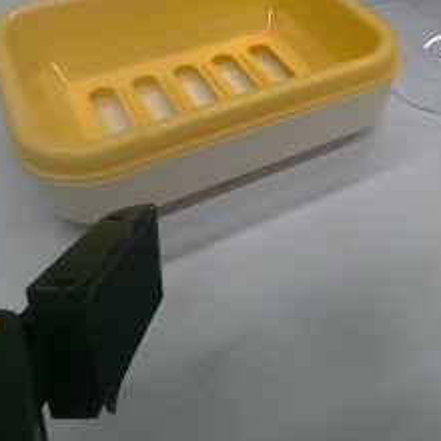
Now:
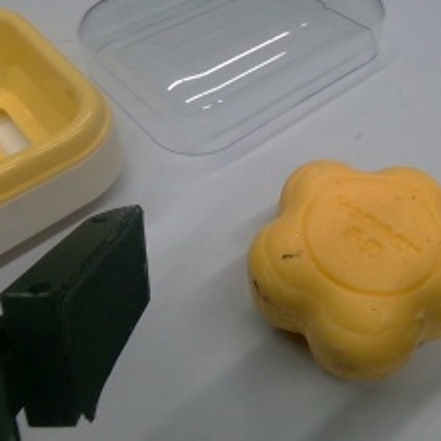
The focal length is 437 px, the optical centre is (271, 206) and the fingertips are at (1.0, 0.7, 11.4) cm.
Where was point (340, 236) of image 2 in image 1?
out of view
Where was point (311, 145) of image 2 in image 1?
out of view
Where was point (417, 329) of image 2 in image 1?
out of view
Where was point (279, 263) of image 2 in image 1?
out of view
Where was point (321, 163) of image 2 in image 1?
out of view
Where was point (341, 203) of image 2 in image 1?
out of view
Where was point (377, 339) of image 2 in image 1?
out of view
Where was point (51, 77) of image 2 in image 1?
[332, 18]
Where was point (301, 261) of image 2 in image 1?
out of view
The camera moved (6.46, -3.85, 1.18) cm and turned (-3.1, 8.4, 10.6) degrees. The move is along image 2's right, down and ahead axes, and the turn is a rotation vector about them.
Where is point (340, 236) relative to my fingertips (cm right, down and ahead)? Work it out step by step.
Match in image 1: out of view, so can't triangulate
Estimated depth ≈ 11.5 cm
Right of the camera = (x - centre x) * depth / focal length = (340 - 271) * 11.5 / 437 = 1.8 cm
Down from the camera = (y - centre y) * depth / focal length = (236 - 206) * 11.5 / 437 = 0.8 cm
Offset = (right, down, depth) - fingertips = (1.8, 0.8, 11.5) - (1.0, 0.7, 11.4) = (0.8, 0.1, 0.1) cm
Between the fingers? yes
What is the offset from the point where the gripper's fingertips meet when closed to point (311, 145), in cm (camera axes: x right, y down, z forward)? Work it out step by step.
Match in image 1: out of view, so can't triangulate
Estimated depth ≈ 18.1 cm
Right of the camera = (x - centre x) * depth / focal length = (311 - 271) * 18.1 / 437 = 1.7 cm
Down from the camera = (y - centre y) * depth / focal length = (145 - 206) * 18.1 / 437 = -2.5 cm
Offset = (right, down, depth) - fingertips = (1.7, -2.5, 18.1) - (1.0, 0.7, 11.4) = (0.7, -3.2, 6.7) cm
Between the fingers? no
